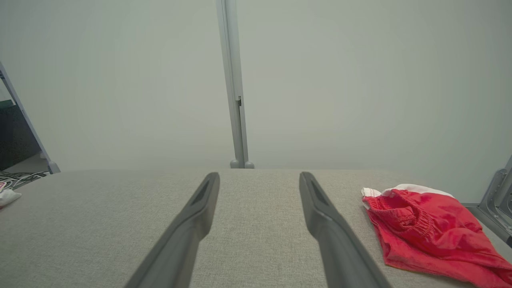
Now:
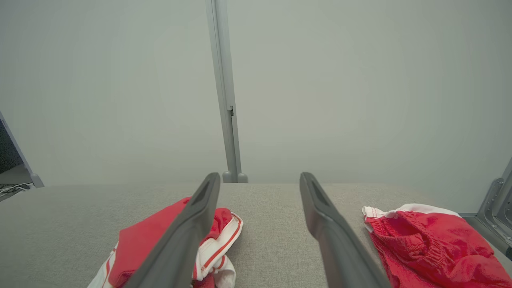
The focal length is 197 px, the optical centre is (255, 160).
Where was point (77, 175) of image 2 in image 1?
[92, 163]
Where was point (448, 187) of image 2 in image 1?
[451, 177]
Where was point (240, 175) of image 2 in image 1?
[247, 163]
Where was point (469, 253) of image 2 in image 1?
[456, 226]
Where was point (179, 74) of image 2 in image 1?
[189, 65]
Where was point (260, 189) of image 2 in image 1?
[266, 173]
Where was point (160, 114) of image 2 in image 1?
[171, 104]
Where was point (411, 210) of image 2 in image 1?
[406, 189]
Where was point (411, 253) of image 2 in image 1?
[401, 223]
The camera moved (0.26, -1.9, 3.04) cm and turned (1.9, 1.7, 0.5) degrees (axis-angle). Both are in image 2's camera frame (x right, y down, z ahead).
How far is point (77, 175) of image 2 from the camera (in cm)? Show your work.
Same point in image 1: (92, 163)
Lens distortion: small
With the camera's turn undone = (92, 163) rotated by (-1.9, -1.7, -0.5) degrees = (82, 171)
Shift in x = 82 − 77 = 5 px, too small to triangulate
Depth by eye ≈ 89.4 cm
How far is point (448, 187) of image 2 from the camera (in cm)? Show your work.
Same point in image 1: (451, 177)
Lens distortion: too large to triangulate
Depth by eye ≈ 71.0 cm
